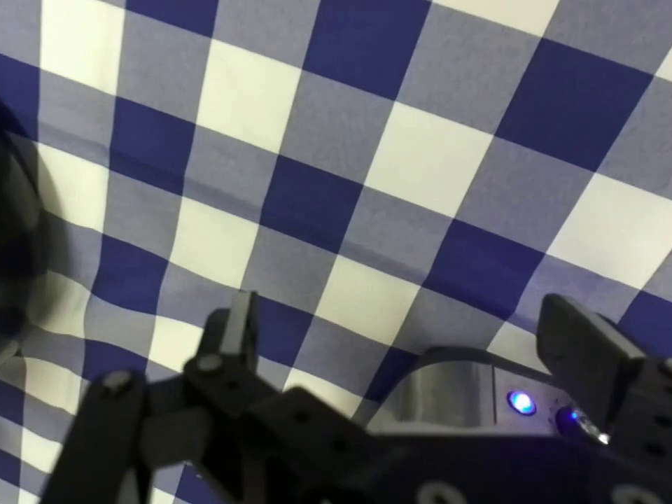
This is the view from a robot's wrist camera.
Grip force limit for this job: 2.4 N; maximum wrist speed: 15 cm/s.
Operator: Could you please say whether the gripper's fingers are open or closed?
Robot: The gripper's fingers are open, with a wide gap between them.
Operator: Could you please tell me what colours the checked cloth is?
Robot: The checked cloth is navy blue, white and a greyish blue.
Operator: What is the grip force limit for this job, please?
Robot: It is 2.4 N.
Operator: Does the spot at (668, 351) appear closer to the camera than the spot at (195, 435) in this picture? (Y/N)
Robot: N.
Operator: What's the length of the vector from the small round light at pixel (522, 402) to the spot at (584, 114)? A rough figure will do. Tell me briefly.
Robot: About 13 centimetres, straight-line.
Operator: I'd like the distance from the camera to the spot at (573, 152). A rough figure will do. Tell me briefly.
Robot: About 23 centimetres.
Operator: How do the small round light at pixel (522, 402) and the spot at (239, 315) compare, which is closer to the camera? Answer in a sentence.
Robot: The spot at (239, 315) is closer to the camera.
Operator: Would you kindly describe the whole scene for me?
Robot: A checked cloth fills most of the view, with a dark, shiny object at the left edge. The dark fingers of a gripper reach in from the bottom, and between them is a silvery object with rounded corners and a small glowing light.
